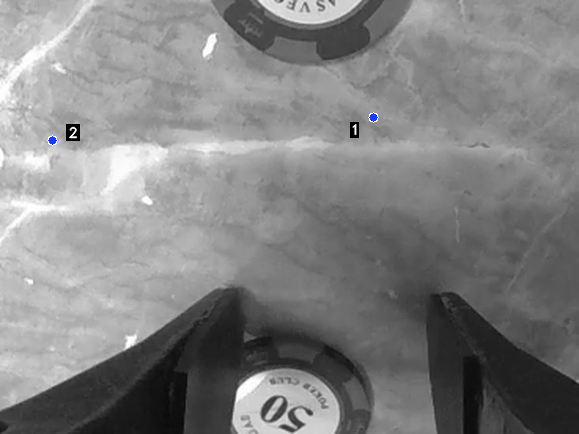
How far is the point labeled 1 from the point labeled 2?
Approximately 6.5 cm
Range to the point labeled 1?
Approximately 13.5 cm
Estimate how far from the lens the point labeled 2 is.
Approximately 14.3 cm
